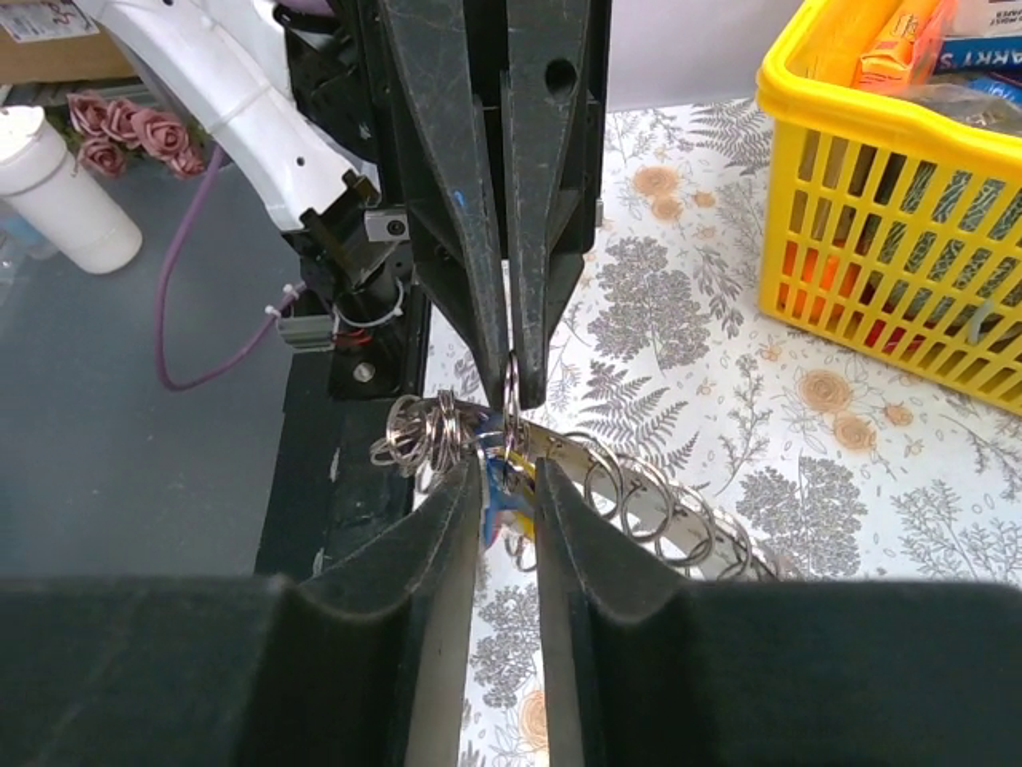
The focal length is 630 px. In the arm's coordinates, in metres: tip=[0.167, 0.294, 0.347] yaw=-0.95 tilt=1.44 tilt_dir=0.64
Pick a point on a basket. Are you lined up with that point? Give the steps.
Basket: at (891, 254)
Spot straight below the gripper: (574, 676)
Error right in the image ≈ 0.227 m
Error up in the image ≈ 0.235 m
Image right, in the arm's axes = (cos(yaw), sin(yaw)) = (cos(-0.95), sin(-0.95)) = (0.582, -0.813)
Image up, in the arm's axes = (-sin(yaw), cos(yaw)) = (0.813, 0.582)
Move = error right · image right + error up · image up = 0.227 · (0.582, -0.813) + 0.235 · (0.813, 0.582) = (0.323, -0.048) m
New position = tip + move = (0.167, 0.294) + (0.323, -0.048) = (0.490, 0.246) m
Distance to move = √(0.323² + (-0.048)²) = 0.327 m
Lined up (within 0.02 m)? 0.327 ≥ 0.02, so no
